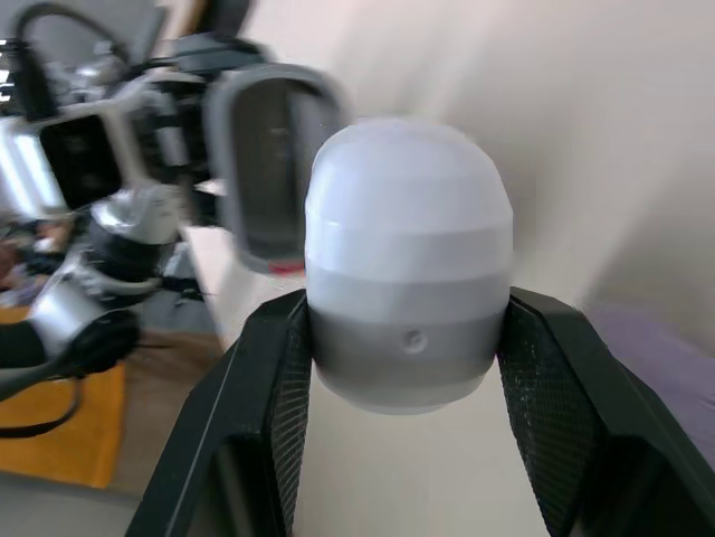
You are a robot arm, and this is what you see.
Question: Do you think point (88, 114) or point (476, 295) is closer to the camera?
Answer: Point (476, 295)

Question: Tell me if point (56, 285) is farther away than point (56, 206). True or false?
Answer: True

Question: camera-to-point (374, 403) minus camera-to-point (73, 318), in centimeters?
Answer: Approximately -22.4 cm

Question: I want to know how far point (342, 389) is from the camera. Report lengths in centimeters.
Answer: Approximately 9.0 cm

